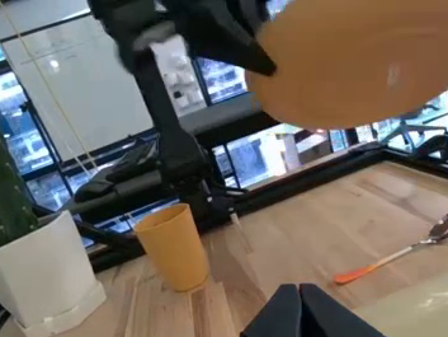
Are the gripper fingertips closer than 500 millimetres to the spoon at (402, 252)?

Yes

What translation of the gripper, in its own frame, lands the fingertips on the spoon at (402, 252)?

Right 147 millimetres, down 134 millimetres, forward 335 millimetres

